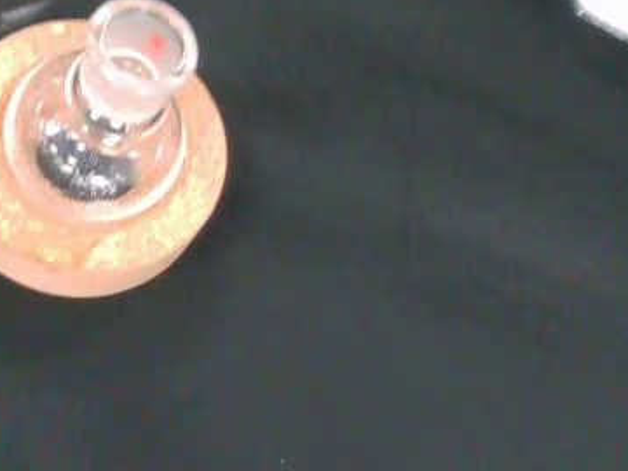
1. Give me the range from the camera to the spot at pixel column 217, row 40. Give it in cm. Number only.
36.1
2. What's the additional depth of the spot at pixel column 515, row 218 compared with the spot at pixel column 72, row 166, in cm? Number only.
8.6
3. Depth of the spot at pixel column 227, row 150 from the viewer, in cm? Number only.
35.1
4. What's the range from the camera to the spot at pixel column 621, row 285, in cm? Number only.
38.9
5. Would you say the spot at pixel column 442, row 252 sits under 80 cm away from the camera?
yes
